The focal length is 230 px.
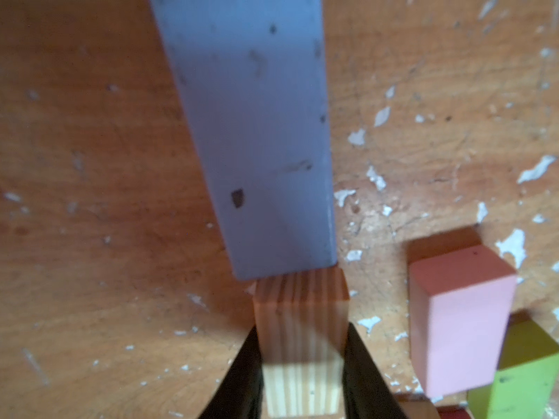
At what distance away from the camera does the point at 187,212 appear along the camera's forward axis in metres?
0.072

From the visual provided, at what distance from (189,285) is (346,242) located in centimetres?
5.5

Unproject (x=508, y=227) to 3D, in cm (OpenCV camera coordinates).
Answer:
(8.2, 0.6, 7.6)

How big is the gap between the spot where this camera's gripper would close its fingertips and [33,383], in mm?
106

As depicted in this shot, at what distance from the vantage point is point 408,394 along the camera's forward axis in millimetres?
121

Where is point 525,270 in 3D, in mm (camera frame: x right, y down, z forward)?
(98, 23, 85)

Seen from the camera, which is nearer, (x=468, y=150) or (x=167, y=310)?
(x=468, y=150)

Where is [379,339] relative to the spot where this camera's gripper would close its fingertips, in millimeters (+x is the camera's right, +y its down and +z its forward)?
(34, 5, 4)

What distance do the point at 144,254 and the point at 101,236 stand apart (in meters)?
0.012

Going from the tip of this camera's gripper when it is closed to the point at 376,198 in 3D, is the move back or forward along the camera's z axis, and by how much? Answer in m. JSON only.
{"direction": "back", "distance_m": 0.026}

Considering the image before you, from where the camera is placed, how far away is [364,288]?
0.087 m

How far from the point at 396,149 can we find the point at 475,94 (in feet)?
0.079

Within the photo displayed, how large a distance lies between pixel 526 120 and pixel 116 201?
118 millimetres

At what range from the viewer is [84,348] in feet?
0.313

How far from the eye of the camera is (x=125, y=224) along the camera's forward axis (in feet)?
0.241

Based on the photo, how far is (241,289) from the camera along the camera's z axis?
8.6 cm

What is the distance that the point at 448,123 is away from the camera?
0.061 metres

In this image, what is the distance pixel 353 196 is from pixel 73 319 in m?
0.102

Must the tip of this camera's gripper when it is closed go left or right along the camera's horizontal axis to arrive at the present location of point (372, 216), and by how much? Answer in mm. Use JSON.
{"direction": "right", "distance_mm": 21}

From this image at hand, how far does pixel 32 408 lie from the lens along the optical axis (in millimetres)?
110

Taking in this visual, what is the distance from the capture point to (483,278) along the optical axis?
0.233 ft

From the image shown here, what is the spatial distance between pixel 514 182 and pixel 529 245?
0.030 meters

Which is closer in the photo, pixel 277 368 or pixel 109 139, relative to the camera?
pixel 109 139

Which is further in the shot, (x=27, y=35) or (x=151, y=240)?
(x=151, y=240)

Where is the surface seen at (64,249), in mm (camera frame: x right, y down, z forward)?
(-63, 11, 76)
